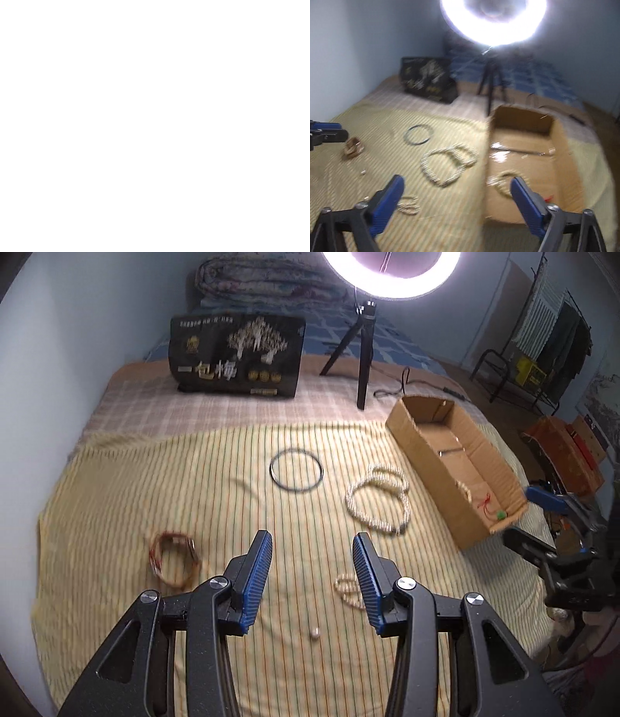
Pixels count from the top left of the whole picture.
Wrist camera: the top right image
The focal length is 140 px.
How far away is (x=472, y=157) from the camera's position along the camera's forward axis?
0.987 feet

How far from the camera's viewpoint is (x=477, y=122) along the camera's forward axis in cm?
38.7

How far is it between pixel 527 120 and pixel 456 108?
0.705 ft

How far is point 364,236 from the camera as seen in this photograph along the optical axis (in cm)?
3.7

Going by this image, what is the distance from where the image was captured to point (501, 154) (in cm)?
30.0

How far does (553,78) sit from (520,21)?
0.735m

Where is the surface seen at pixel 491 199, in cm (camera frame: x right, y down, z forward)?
(4.7, 12.5, 22.2)

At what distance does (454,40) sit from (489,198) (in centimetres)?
116.2

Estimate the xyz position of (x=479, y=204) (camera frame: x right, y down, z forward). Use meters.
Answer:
(0.026, 0.134, 0.219)

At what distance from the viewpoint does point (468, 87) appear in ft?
1.869

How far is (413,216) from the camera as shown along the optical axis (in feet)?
0.644

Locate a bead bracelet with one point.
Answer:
(502, 181)

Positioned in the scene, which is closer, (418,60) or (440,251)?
(440,251)

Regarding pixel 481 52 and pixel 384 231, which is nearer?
pixel 384 231

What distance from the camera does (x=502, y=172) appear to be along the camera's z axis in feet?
0.859

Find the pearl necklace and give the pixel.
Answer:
[448,164]

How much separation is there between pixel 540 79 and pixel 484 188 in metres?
0.794

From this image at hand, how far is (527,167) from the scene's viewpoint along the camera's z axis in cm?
27.2

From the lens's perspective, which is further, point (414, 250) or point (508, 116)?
point (508, 116)
